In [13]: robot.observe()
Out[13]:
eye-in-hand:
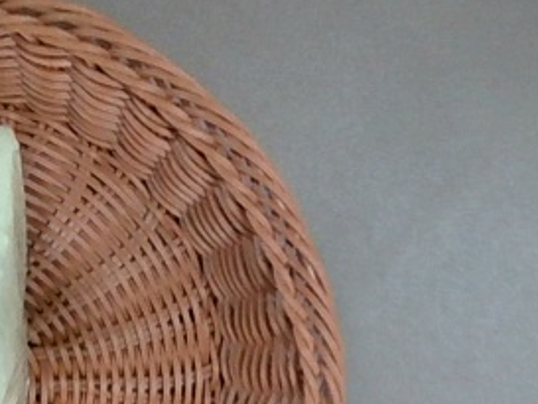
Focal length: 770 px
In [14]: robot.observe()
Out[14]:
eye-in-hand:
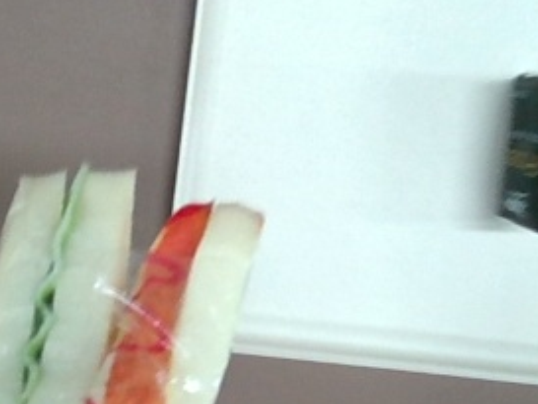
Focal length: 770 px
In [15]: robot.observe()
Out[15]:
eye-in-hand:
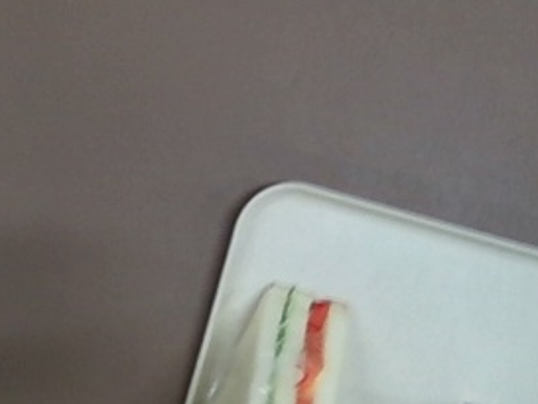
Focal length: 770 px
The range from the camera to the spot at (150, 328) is 0.451 meters.
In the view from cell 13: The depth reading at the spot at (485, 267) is 0.334 meters.
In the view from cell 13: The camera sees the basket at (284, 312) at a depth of 0.264 meters.
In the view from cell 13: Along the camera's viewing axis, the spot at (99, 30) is 0.244 meters out.
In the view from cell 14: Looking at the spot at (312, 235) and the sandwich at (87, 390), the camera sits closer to the sandwich at (87, 390).
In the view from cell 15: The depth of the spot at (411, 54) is 0.474 meters.
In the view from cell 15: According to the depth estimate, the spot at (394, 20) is 0.473 meters from the camera.
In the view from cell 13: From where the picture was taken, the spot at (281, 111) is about 0.311 meters away.
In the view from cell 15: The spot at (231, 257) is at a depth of 0.454 meters.
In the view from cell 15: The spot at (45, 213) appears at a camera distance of 0.441 meters.
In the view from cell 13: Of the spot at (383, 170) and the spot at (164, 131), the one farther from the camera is the spot at (383, 170).
